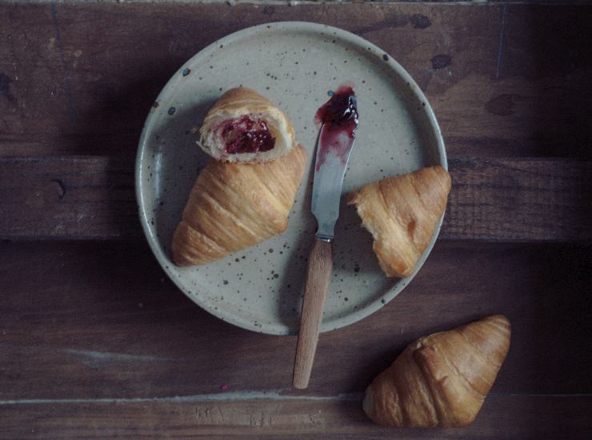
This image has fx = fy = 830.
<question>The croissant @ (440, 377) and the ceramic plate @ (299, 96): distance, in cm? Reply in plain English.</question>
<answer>From the croissant @ (440, 377) to the ceramic plate @ (299, 96) it is 20.6 cm.</answer>
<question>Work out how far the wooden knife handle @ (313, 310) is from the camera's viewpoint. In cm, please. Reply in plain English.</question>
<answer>The distance from the camera to the wooden knife handle @ (313, 310) is 53.3 cm.</answer>
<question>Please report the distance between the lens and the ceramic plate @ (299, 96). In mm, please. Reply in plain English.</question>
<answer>Along the camera's viewing axis, the ceramic plate @ (299, 96) is 541 mm out.</answer>
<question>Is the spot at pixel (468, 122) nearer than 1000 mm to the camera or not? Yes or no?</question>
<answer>Yes.</answer>
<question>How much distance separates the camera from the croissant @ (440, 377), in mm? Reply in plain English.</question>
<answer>From the lens, the croissant @ (440, 377) is about 545 mm away.</answer>
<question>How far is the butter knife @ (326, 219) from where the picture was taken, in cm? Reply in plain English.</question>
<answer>The butter knife @ (326, 219) has a depth from the camera of 54.0 cm.</answer>
